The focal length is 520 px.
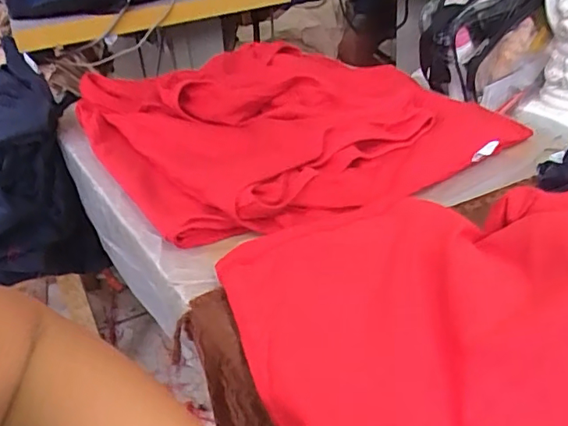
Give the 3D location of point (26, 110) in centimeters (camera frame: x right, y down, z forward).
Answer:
(-39.0, -15.5, 78.9)

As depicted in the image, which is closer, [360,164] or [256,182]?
[256,182]

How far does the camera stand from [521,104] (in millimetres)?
738

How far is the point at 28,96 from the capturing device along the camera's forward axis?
819 millimetres

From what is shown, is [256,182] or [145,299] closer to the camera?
[256,182]

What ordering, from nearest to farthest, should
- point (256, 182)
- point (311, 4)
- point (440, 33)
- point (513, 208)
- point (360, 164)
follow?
1. point (513, 208)
2. point (256, 182)
3. point (360, 164)
4. point (440, 33)
5. point (311, 4)

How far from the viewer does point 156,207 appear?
1.780 feet

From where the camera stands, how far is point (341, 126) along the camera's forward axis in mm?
592

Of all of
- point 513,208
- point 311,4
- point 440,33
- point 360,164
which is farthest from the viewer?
point 311,4

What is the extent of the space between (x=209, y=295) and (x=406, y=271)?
0.16 metres

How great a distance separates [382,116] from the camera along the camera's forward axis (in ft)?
2.05

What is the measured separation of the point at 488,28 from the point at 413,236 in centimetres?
42.5

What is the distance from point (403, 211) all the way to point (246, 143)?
0.710ft

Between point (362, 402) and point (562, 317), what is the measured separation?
0.12 meters

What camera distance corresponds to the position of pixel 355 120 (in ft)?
2.02

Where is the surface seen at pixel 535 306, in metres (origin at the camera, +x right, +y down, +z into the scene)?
(0.144, 0.053, 0.298)

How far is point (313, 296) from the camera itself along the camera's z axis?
38.9 cm

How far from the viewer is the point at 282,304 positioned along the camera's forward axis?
0.39 metres

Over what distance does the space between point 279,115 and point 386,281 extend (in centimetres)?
32.7

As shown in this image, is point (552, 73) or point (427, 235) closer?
point (427, 235)

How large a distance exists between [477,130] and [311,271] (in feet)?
1.00

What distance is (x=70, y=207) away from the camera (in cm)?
75.5

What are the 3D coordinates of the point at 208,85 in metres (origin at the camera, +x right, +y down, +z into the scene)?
(-0.099, -0.167, 0.684)
